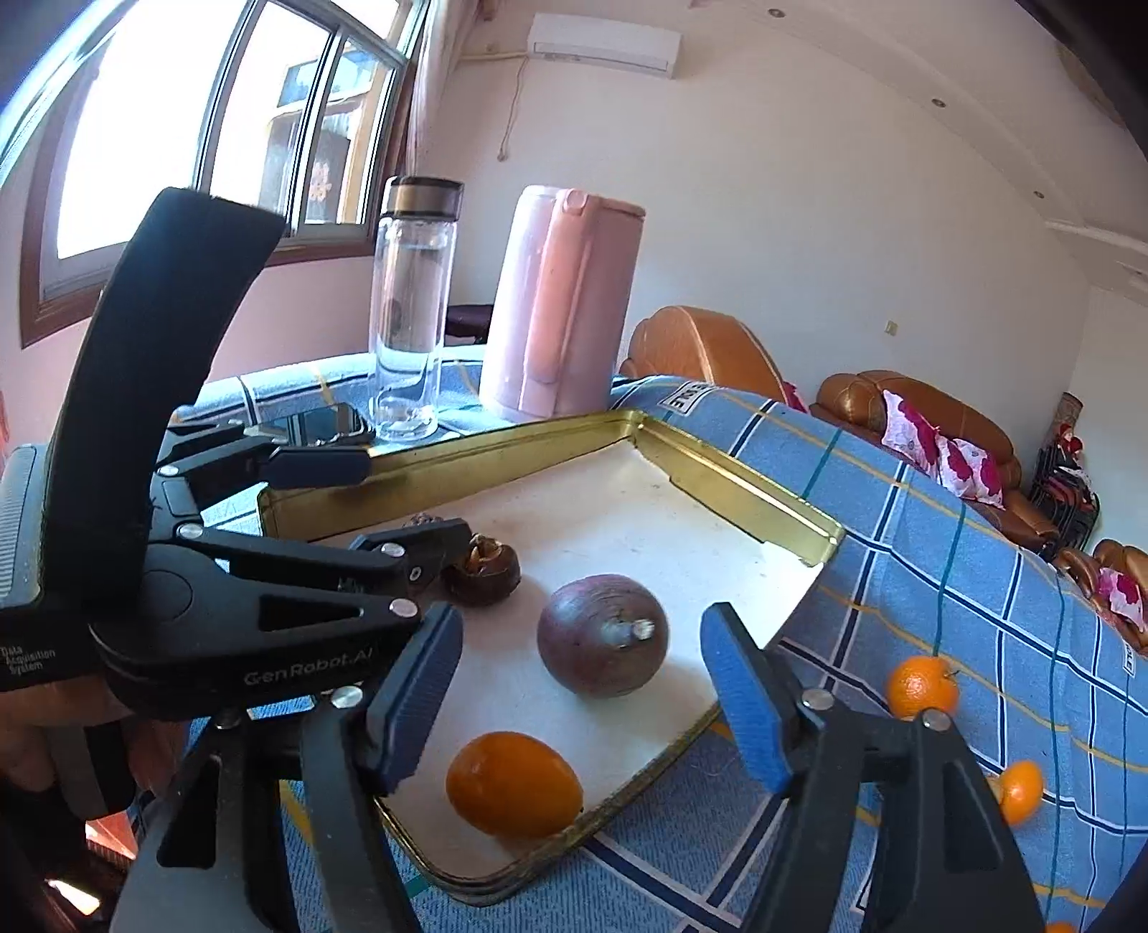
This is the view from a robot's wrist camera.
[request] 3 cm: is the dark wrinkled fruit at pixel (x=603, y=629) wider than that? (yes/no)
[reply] yes
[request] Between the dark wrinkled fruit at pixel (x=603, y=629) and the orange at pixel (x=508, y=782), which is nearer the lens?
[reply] orange
